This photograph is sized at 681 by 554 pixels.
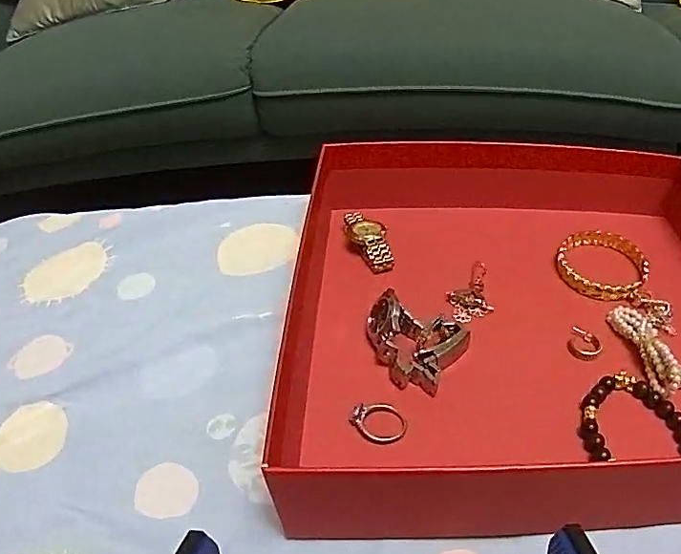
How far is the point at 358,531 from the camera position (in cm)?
20.5

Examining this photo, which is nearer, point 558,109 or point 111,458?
point 111,458

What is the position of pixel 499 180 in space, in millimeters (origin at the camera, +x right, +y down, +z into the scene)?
(101, -65, 373)

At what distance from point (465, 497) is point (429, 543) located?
0.116ft

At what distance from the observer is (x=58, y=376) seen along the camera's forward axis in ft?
0.969

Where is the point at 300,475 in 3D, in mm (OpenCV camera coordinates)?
(-13, 62, 180)

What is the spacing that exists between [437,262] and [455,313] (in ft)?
0.153

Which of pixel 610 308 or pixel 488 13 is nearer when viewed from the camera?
pixel 610 308

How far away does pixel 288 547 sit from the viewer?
21.0 centimetres

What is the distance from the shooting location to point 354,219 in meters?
0.366

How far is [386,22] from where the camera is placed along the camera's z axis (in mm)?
873

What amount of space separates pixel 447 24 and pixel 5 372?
0.795 m

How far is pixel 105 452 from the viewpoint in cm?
25.3

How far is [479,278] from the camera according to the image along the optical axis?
1.075 feet

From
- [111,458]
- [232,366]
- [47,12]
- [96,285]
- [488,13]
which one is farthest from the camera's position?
[47,12]

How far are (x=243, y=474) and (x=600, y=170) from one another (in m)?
0.289

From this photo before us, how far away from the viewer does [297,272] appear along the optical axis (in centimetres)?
26.5

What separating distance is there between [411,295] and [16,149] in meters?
0.897

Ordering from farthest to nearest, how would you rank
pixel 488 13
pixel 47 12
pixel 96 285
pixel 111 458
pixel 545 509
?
pixel 47 12 > pixel 488 13 > pixel 96 285 > pixel 111 458 > pixel 545 509

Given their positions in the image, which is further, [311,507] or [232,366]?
[232,366]

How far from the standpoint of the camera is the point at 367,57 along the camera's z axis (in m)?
0.840

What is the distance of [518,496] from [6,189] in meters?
1.141

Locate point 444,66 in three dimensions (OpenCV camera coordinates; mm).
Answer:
(145, -314, 825)
